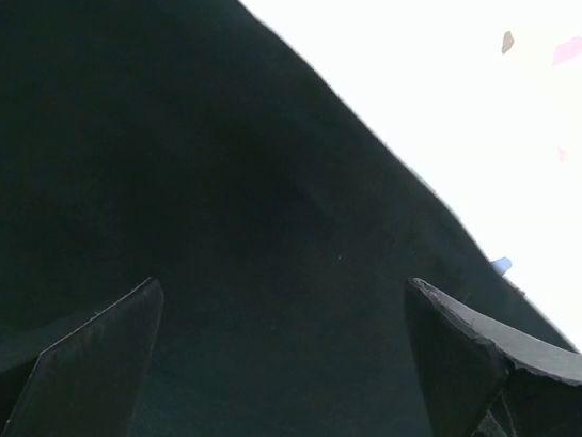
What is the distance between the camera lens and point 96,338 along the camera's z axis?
10.2 centimetres

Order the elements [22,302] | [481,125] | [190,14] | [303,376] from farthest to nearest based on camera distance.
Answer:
[303,376]
[481,125]
[22,302]
[190,14]

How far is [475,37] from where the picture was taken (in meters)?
0.178

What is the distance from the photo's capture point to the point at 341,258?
197mm

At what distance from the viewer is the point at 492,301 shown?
22.9 cm

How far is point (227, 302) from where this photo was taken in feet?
0.627

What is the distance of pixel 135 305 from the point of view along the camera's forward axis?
125 millimetres

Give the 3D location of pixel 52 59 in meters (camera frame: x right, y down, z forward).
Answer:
(-0.083, -0.055, 0.146)

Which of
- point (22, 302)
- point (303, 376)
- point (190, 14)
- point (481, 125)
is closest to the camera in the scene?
point (190, 14)

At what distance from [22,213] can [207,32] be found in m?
0.097

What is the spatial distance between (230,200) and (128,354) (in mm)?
76

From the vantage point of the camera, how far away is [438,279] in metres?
0.215

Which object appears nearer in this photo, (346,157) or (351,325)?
(346,157)

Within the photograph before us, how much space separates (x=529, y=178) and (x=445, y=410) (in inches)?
5.92

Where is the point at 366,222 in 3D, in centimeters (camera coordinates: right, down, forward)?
(3.6, 0.2, 19.5)

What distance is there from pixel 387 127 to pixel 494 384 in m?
0.127

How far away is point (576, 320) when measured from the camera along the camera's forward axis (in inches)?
9.98

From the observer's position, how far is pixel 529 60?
187 mm

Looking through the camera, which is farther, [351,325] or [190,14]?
[351,325]

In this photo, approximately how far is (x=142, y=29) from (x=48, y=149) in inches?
2.19

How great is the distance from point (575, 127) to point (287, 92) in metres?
0.151

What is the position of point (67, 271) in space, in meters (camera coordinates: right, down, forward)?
(-0.090, 0.022, 0.170)

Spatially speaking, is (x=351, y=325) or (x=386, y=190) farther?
(x=351, y=325)
